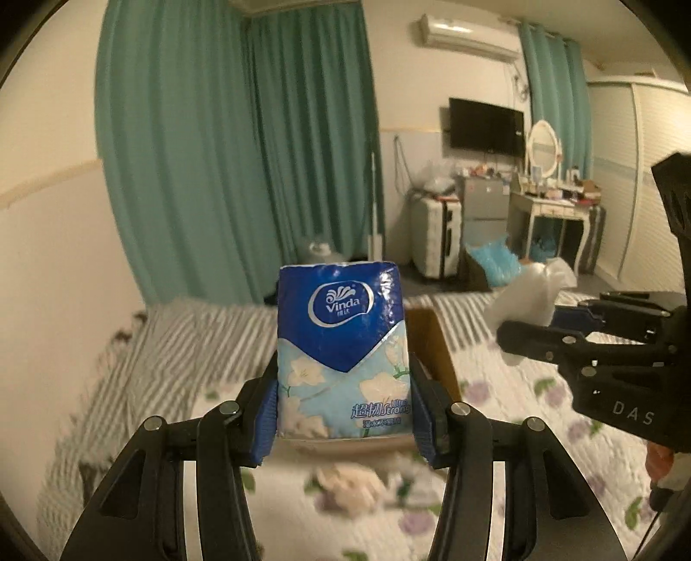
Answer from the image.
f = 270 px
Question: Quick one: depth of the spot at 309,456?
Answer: 30.8 cm

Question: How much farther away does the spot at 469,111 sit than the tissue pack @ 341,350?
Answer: 142.6 cm

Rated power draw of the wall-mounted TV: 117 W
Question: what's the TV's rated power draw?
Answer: 117 W

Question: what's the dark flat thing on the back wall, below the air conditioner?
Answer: It's a wall-mounted TV.

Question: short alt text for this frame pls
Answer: Gripper view of a bedroom

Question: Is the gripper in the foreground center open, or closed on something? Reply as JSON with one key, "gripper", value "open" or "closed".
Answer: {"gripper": "closed"}

